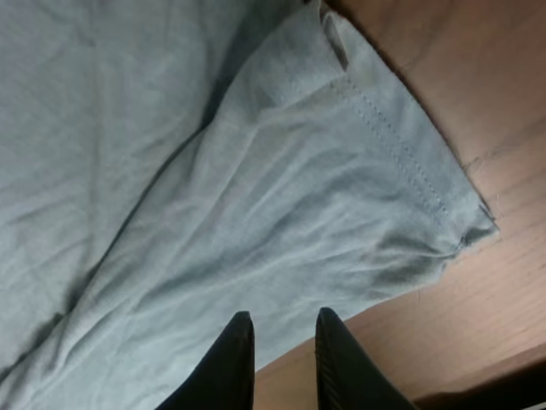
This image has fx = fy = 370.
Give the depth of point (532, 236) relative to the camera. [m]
0.179m

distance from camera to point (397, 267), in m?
0.197m

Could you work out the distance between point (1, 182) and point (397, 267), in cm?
20.8cm

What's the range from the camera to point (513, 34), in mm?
129mm

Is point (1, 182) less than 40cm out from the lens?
Yes

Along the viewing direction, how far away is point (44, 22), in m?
0.140m

